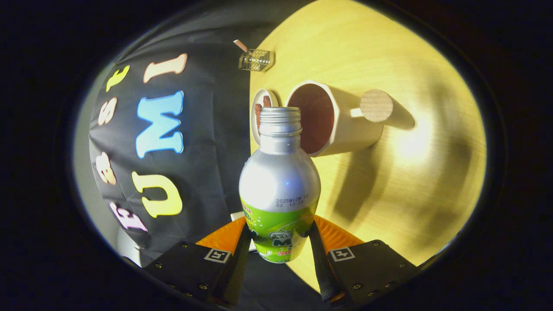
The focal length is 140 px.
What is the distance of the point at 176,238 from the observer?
0.60 meters

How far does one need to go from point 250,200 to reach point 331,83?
0.28 metres

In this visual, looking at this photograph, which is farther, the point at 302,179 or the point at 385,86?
the point at 385,86

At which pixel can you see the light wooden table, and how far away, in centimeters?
(389, 181), 17.1 centimeters

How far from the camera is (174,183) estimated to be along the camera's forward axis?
0.57 m

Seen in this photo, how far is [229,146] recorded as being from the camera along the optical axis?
2.184ft

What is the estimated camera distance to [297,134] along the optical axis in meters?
0.09

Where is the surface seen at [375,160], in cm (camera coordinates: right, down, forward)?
(15.2, -0.1, 19.1)

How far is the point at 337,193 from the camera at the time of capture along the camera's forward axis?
10.78 inches

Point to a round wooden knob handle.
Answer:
[376,106]

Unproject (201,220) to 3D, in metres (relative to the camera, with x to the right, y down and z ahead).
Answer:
(-0.463, 0.400, 0.669)

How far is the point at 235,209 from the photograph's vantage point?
0.74m

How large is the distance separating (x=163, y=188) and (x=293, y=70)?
833 millimetres

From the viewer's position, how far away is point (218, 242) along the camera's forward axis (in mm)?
85

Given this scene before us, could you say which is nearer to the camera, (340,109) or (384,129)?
(340,109)

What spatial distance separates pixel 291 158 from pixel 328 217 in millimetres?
289

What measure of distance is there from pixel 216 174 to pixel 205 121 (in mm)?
307

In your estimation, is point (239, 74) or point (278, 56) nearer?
point (278, 56)

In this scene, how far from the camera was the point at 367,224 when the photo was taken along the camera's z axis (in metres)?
0.21
